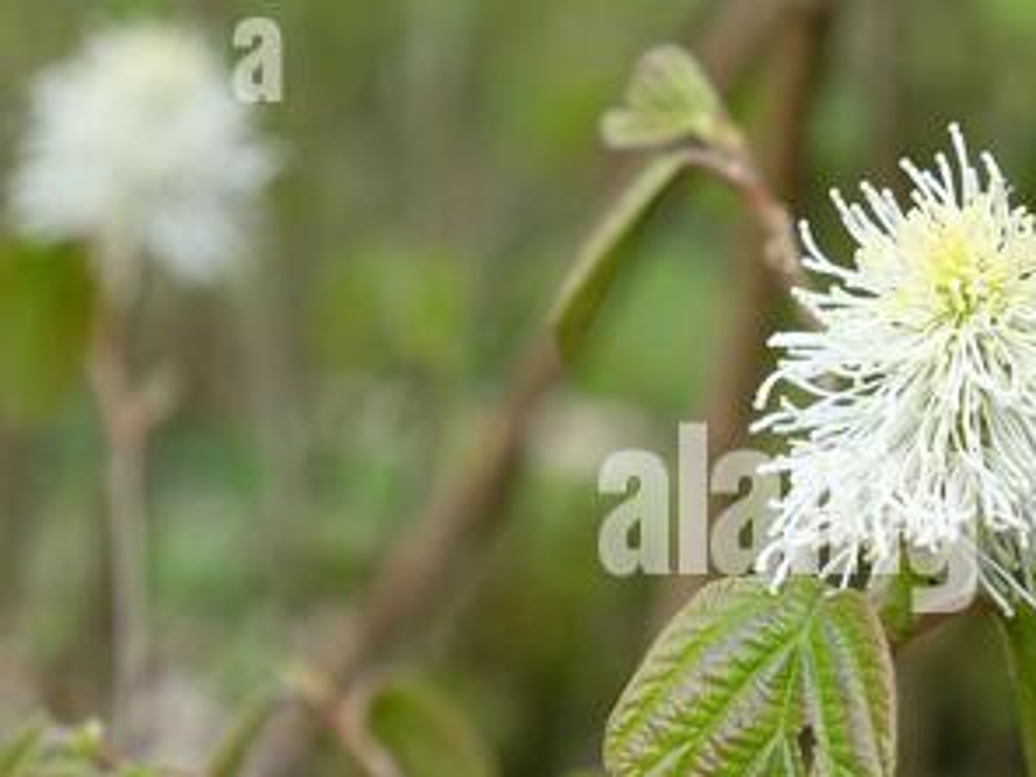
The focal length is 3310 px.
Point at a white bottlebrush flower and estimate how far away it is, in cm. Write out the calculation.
Location: (967, 397)
Opposite edges: (908, 162), (1016, 607)
Size in pixels = √((1016 - 908)² + (607 - 162)²) = 458 px
Real size ≈ 3.8 cm
Distance = focal length × real size / size in pixels = 3310 × 3.8 / 458 = 27.5 cm
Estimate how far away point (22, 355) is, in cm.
46.4
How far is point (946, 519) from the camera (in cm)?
27.0
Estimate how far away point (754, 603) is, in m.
0.28
